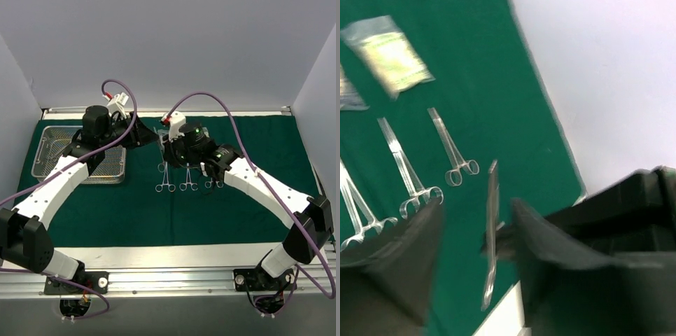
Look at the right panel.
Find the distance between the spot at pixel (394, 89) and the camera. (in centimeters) approx. 41.1 cm
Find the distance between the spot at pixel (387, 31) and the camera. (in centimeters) approx. 42.1 cm
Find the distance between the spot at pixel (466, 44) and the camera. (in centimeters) approx. 56.0 cm
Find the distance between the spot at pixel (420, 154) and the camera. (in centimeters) approx. 42.9 cm
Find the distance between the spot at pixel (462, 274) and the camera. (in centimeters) approx. 44.0 cm
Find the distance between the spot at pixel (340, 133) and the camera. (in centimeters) approx. 34.7 cm
